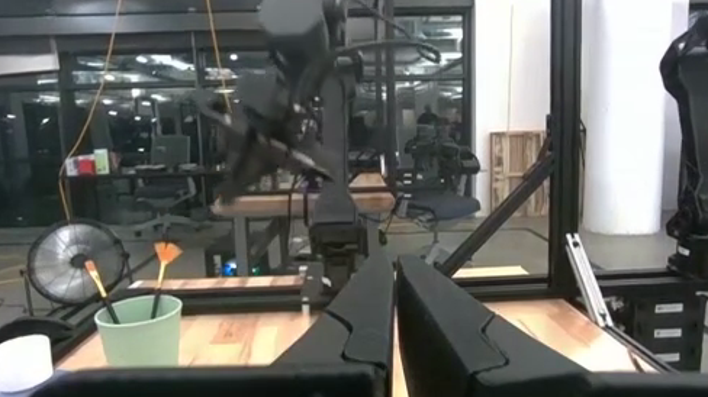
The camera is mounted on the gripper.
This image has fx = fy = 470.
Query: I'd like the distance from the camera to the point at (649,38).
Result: Somewhere near 359.0 centimeters.
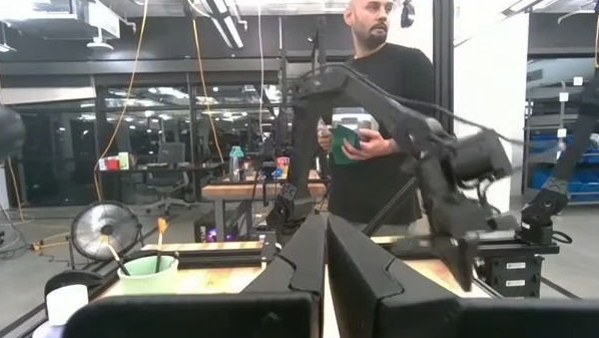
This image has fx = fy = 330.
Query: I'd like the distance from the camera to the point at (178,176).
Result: Somewhere near 412.9 centimeters.
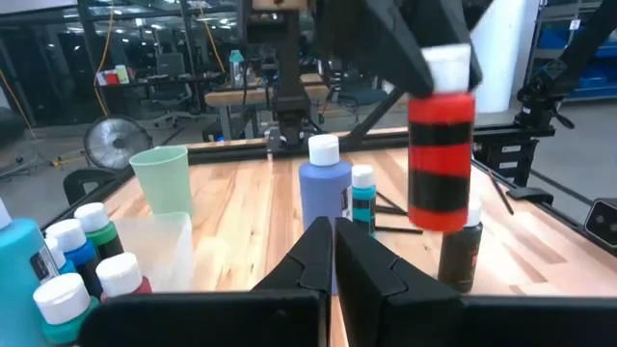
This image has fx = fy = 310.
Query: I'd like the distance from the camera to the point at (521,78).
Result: Somewhere near 375.2 centimeters.
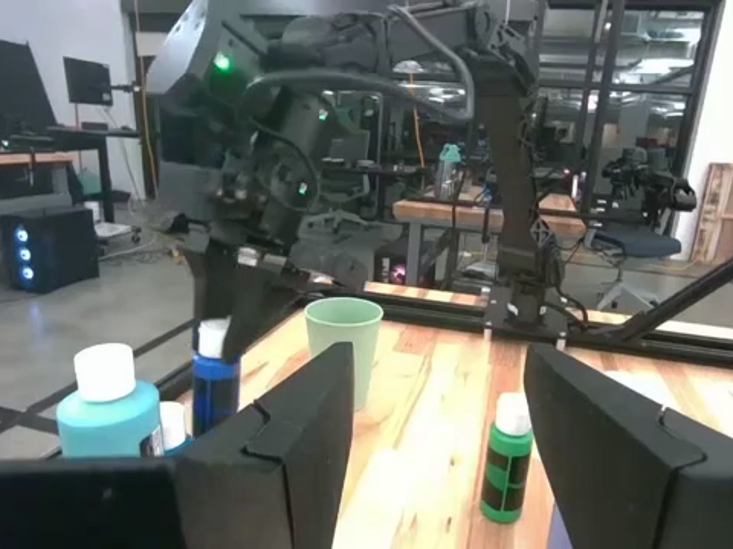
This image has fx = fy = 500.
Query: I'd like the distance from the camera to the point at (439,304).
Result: Somewhere near 82.3 centimeters.
